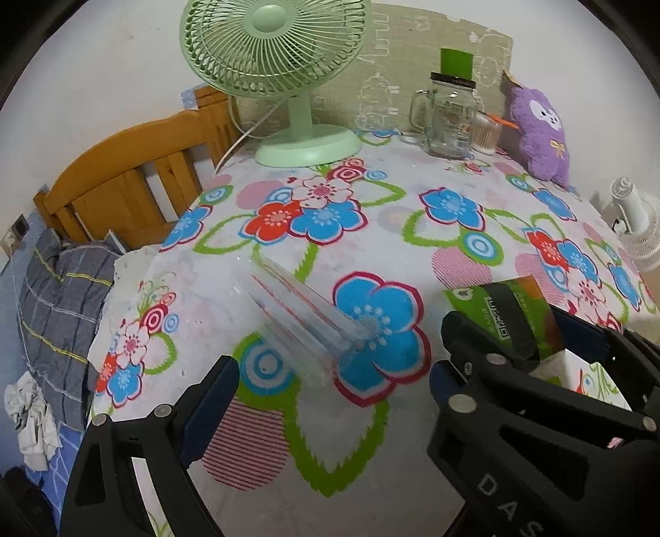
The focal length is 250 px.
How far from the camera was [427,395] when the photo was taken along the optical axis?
0.129m

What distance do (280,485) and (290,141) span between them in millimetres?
407

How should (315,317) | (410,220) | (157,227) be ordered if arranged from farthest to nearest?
1. (157,227)
2. (410,220)
3. (315,317)

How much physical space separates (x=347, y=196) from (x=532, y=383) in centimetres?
24.8

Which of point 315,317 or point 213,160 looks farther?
point 213,160

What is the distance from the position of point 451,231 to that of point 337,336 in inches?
6.02

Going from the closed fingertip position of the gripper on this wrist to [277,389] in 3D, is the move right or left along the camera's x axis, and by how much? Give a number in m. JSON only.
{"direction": "left", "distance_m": 0.032}

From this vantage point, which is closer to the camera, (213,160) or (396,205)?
(396,205)

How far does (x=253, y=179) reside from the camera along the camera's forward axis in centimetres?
30.8

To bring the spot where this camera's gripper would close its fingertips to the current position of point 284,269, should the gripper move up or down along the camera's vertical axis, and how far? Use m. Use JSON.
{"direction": "up", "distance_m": 0.050}

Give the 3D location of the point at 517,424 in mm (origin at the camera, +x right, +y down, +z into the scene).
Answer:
(45, 33, 43)

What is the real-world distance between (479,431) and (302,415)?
0.338 ft

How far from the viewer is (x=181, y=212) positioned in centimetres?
54.6

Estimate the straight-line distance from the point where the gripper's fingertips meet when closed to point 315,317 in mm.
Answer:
29

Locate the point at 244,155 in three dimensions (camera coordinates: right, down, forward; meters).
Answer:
(-0.152, -0.230, 0.376)

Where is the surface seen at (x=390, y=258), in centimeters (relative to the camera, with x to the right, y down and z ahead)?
(4.5, -2.4, 19.8)

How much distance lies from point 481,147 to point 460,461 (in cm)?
51.2

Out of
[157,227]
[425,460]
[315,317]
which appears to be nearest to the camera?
[425,460]

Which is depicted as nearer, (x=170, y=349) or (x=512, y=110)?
(x=170, y=349)

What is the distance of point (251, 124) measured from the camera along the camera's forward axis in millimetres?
422

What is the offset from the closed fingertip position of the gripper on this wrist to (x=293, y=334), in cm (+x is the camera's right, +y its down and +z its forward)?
(-2.4, -0.7, 2.0)

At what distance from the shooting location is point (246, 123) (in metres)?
0.418

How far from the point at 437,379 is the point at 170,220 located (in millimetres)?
731

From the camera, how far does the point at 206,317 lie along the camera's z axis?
17.0 cm

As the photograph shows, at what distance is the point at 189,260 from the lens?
8.35 inches

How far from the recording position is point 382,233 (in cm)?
21.8

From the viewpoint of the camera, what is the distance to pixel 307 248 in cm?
21.1
